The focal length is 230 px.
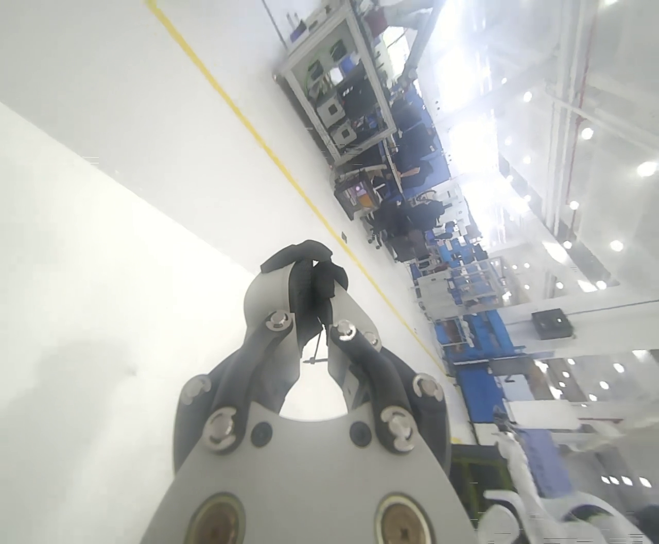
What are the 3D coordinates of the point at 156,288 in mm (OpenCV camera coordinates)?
(-190, 21, 273)

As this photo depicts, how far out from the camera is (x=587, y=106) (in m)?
5.643

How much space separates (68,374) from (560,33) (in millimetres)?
9595

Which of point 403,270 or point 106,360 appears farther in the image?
point 403,270

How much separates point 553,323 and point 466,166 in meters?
5.423

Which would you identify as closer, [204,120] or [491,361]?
[204,120]

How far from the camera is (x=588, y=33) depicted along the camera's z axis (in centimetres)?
498.2

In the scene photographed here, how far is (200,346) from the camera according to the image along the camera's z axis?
0.293 metres

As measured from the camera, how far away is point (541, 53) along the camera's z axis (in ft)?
19.331

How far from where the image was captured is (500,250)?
24.680ft

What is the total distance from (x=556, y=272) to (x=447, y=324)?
358.2cm

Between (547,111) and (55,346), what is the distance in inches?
406.24

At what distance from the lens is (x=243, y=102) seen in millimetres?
1836

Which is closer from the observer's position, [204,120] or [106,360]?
[106,360]

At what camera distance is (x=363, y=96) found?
9.969 feet

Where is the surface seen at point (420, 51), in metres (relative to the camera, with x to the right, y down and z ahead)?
(1.122, -2.363, 2.480)

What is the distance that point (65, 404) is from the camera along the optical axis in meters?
0.189

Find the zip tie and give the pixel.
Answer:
(313, 360)
